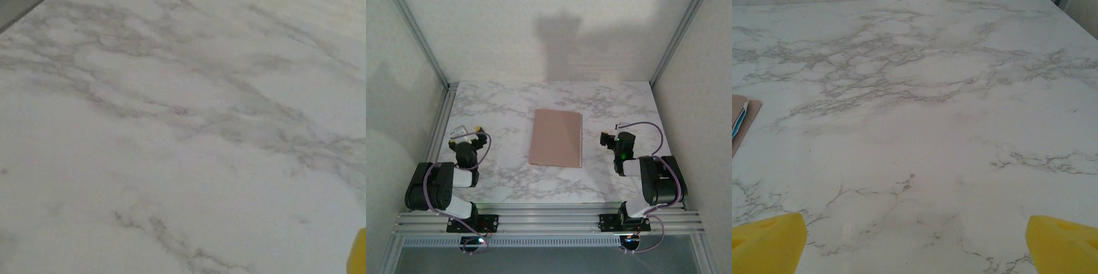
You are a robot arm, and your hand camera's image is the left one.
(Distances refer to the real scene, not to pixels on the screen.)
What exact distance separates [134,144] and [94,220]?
65 millimetres

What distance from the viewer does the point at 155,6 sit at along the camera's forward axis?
424 mm

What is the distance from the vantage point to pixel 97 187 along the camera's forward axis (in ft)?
0.805

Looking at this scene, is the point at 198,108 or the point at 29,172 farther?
the point at 198,108

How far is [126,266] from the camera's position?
21.6 centimetres

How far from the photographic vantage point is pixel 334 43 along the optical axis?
0.464 m

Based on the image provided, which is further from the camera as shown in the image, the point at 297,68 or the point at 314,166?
the point at 297,68

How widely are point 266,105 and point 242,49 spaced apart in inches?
3.05

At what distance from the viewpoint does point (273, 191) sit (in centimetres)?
28.3

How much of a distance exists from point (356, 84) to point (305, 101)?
7.2cm

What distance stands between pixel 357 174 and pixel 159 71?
0.513 ft

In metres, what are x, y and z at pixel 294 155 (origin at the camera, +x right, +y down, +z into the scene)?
(0.074, 0.012, 0.316)

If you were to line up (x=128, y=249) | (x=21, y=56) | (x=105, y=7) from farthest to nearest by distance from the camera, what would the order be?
(x=105, y=7) > (x=21, y=56) > (x=128, y=249)

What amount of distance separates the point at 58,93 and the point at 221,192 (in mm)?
125

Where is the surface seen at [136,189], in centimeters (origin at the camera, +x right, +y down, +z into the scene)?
(-2.6, 2.9, 25.3)

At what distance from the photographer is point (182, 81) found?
344mm

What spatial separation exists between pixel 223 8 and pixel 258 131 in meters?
0.185

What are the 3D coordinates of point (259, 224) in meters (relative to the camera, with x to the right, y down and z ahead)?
(0.042, 0.049, 0.261)

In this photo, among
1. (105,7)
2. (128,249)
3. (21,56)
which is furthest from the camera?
(105,7)

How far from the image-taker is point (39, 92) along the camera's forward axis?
0.946 feet

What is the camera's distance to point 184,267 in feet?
0.741

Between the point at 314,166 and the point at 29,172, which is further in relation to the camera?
the point at 314,166

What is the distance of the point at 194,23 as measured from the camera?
0.420 m
